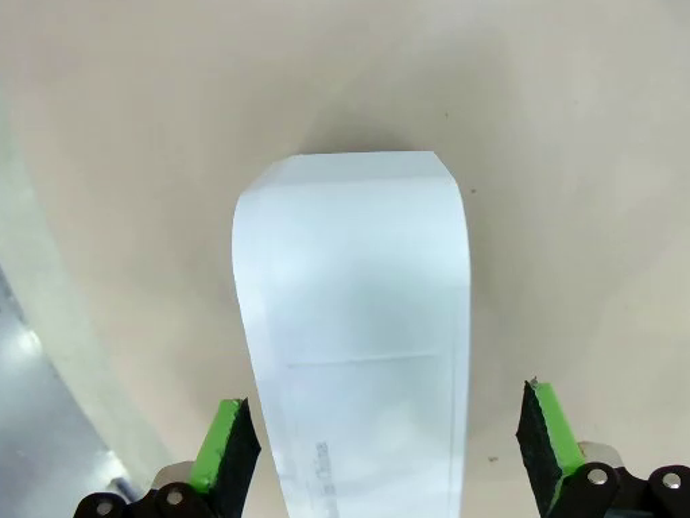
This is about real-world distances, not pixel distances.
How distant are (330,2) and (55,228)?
139mm

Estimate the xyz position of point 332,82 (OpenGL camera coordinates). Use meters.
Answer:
(-0.004, 0.055, -0.146)

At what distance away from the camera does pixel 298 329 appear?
98 mm

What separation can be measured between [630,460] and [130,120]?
0.843 feet

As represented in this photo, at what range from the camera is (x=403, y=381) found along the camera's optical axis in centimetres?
10.0

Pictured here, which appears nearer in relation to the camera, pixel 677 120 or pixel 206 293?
pixel 677 120

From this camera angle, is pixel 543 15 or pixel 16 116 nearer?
pixel 543 15

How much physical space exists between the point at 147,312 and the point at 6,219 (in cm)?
135.9

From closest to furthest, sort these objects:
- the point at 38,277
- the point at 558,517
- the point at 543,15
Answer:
the point at 558,517
the point at 543,15
the point at 38,277

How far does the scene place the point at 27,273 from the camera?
4.115ft

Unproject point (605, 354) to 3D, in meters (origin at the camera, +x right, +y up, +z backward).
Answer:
(0.102, -0.037, -0.170)

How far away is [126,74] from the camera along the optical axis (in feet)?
0.49

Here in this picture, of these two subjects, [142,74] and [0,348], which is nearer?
[142,74]

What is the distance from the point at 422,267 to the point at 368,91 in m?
0.08

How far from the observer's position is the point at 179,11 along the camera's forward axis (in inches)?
5.56

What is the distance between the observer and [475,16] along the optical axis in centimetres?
13.3

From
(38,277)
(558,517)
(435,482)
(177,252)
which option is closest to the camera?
(558,517)

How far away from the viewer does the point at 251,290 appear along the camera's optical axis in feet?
0.32

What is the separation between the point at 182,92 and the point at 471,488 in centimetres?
20.3

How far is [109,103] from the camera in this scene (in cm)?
15.5

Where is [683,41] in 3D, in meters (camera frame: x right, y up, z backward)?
(0.114, 0.074, -0.125)

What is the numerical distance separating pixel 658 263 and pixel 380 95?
11.7cm

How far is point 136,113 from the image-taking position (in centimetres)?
15.6
